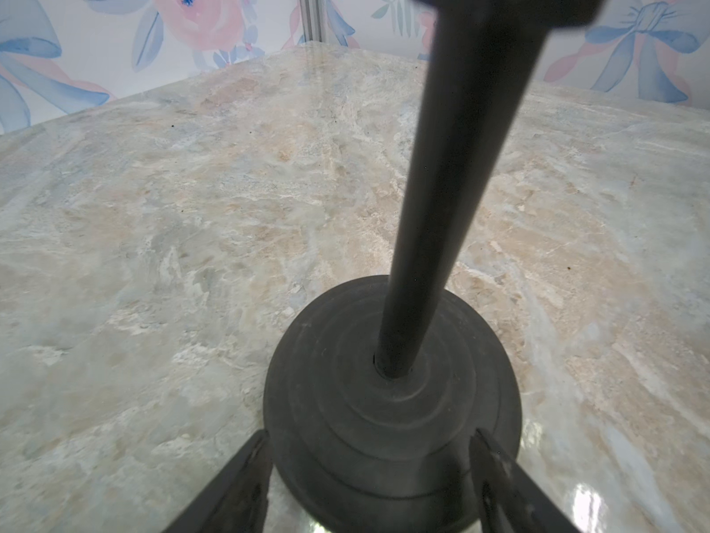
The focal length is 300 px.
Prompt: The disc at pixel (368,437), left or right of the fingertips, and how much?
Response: 0.2 cm to the left

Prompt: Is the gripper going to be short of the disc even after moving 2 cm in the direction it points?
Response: No

